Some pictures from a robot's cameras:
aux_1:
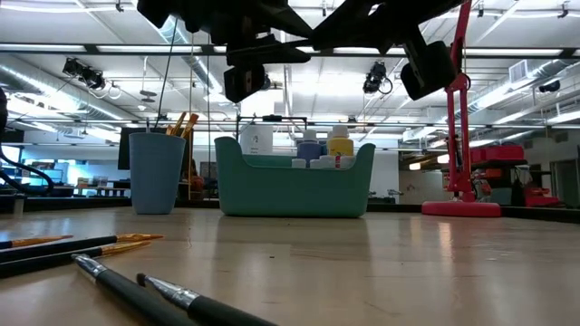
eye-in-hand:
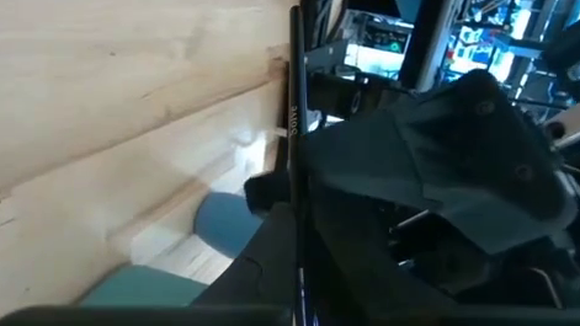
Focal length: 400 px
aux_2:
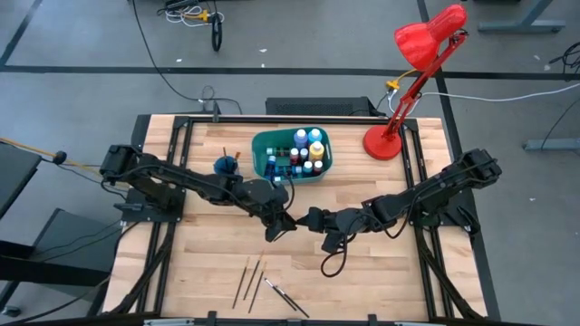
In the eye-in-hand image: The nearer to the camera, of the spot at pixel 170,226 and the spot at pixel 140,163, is the spot at pixel 140,163.
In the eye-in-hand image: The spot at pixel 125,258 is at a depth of 0.338 m.
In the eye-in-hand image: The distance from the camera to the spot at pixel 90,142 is 0.263 m.
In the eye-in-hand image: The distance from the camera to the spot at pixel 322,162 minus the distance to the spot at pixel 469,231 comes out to -0.021 m.
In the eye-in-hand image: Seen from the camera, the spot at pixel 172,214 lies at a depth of 0.387 m.
